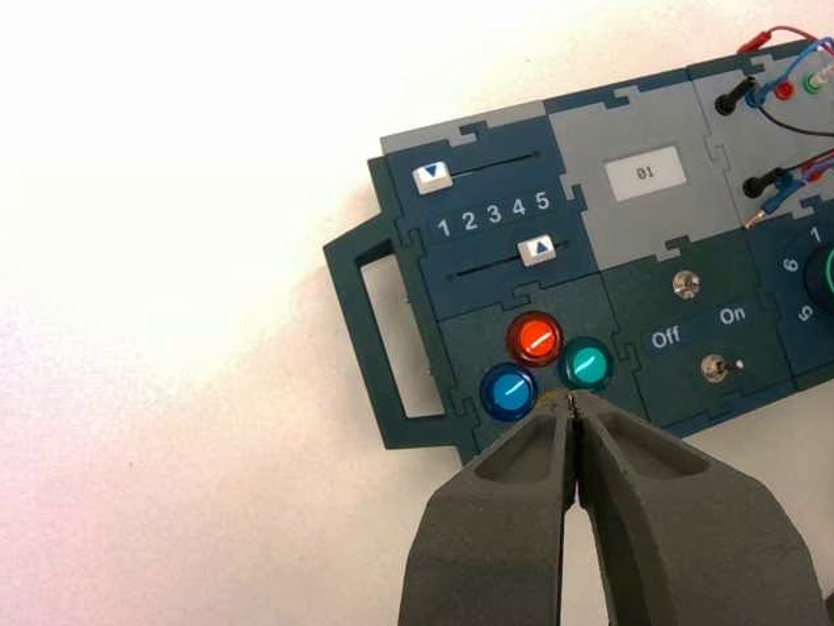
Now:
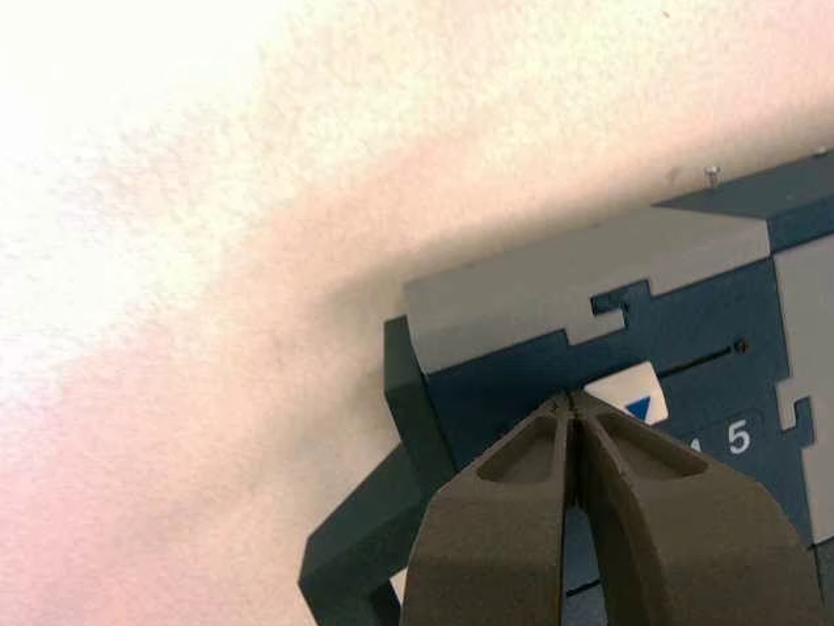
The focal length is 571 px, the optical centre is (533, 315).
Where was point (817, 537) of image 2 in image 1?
[601, 265]
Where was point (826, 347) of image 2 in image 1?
[585, 160]
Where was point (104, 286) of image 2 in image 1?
[237, 182]
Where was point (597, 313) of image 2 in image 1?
[463, 133]
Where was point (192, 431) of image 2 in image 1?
[270, 262]
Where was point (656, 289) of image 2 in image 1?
[490, 125]
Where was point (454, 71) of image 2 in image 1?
[417, 85]
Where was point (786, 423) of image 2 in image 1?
[568, 196]
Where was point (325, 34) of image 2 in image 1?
[355, 69]
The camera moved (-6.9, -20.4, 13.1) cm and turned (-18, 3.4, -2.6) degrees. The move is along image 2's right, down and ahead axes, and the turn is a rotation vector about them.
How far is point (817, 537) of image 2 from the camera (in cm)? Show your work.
Match in image 1: (601, 265)
Lens distortion: small
With the camera's turn undone = (601, 265) rotated by (18, -3.4, 2.6) degrees = (577, 76)
Parallax in y = 76 - 537 = -461 px
Pixels from centre = 76 - 315 = -239 px
Depth = (focal length * move down - pixels from centre * move ahead) / parallax = (571 * (-20.4) - (-239) * 13.1) / (-461) = (-11648.4 - (-3130.9)) / (-461) = -8517.5 / (-461) = 18.5 cm
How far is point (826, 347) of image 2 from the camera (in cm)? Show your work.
Match in image 1: (585, 160)
Lens distortion: small
With the camera's turn undone = (585, 160) rotated by (18, -3.4, 2.6) degrees = (568, -55)
Parallax in y = -55 - 347 = -402 px
Pixels from centre = -55 - 315 = -370 px
Depth = (focal length * move down - pixels from centre * move ahead) / parallax = (571 * (-20.4) - (-370) * 13.1) / (-402) = (-11648.4 - (-4847)) / (-402) = -6801.4 / (-402) = 16.9 cm
